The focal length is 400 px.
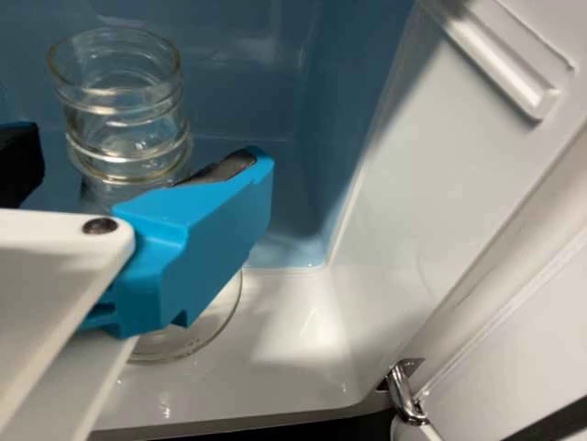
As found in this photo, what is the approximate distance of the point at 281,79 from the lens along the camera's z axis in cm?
28.9

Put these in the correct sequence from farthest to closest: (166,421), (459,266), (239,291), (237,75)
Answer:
(237,75), (239,291), (166,421), (459,266)

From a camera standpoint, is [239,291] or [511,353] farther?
[239,291]

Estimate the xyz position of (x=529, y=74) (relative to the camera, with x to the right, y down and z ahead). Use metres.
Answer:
(0.053, -0.032, 0.089)

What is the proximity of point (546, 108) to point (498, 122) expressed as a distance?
15mm

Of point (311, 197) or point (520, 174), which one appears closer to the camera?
point (520, 174)

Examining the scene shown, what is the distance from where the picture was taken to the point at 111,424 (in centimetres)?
17.6

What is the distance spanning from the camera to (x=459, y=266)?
11.5 centimetres

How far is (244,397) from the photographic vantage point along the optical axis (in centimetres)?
19.1

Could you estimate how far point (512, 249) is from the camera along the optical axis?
0.353ft

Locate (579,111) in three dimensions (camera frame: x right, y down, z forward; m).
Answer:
(0.055, -0.021, 0.077)

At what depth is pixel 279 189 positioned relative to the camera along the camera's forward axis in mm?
288

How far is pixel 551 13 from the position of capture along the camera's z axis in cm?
8.4

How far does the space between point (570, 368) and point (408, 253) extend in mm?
58

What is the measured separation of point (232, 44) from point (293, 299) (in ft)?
0.562

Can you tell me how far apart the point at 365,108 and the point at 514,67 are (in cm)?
9.0

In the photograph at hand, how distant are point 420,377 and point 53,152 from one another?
0.886ft

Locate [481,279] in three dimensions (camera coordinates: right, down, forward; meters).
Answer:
(0.057, 0.017, 0.120)

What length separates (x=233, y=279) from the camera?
23.0cm

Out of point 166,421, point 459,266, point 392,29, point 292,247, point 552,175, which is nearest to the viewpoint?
point 552,175

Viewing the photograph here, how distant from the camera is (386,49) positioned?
0.517ft

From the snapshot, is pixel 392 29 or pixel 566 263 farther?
pixel 392 29

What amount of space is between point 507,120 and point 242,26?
209mm
